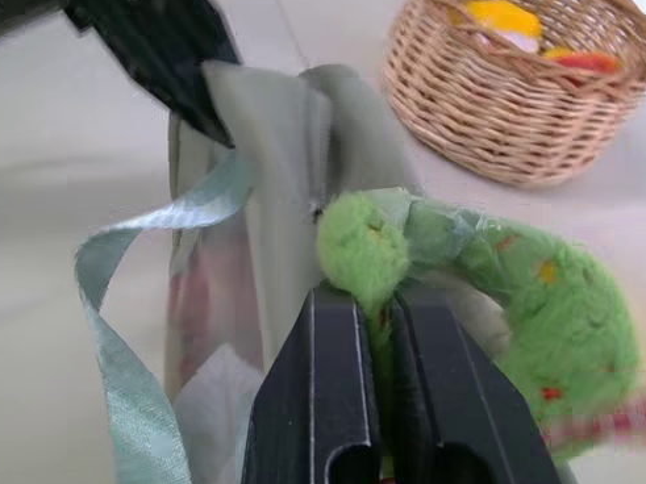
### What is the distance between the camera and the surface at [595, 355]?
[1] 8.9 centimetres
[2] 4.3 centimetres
[1] 8.9 centimetres

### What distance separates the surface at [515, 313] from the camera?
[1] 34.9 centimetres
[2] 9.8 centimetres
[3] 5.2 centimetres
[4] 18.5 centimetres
[2] 9.8 centimetres

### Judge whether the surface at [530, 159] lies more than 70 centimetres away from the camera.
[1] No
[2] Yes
[1] No

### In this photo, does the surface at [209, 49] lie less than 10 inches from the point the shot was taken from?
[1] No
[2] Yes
[2] Yes

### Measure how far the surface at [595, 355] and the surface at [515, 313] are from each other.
1.5 centimetres.

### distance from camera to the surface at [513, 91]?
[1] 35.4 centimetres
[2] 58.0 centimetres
[1] 35.4 centimetres

